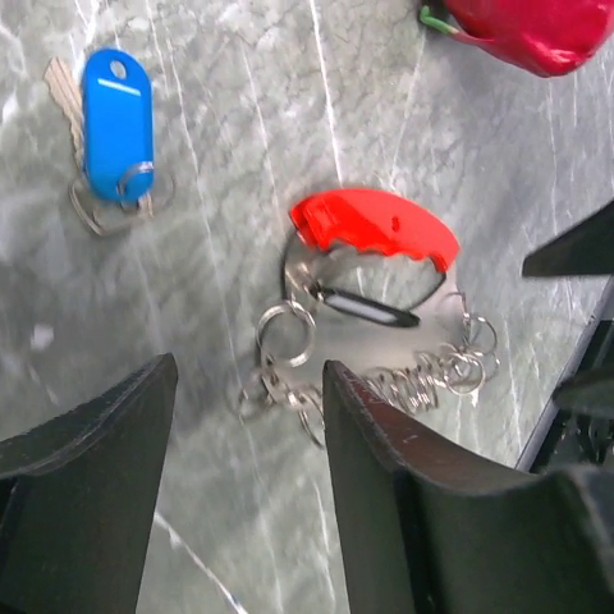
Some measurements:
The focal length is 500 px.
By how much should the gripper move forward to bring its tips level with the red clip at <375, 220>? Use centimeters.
9.3 centimetres

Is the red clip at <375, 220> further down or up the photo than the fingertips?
Up

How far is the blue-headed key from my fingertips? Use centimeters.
7.9 centimetres

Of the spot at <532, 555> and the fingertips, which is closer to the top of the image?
The fingertips

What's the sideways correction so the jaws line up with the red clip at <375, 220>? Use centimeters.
Right 5.3 centimetres

